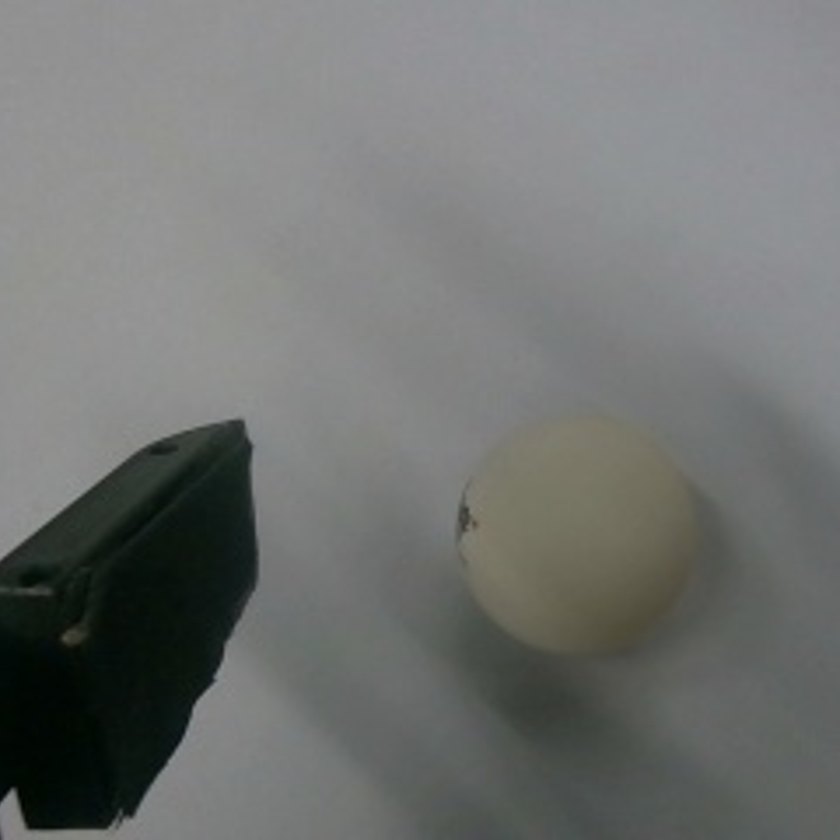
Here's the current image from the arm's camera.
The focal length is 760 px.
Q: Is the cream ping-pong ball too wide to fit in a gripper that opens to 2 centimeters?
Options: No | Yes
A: Yes
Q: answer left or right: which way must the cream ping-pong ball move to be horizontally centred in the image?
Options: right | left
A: left
